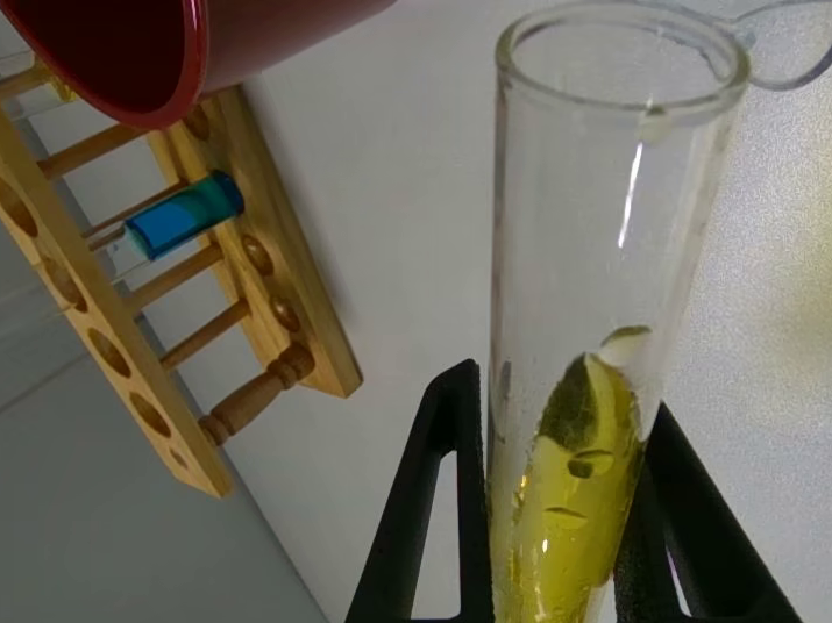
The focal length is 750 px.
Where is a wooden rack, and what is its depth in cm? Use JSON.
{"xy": [255, 251], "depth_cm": 32.2}
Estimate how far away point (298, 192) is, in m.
0.292
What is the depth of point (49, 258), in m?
0.250
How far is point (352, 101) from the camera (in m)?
0.241
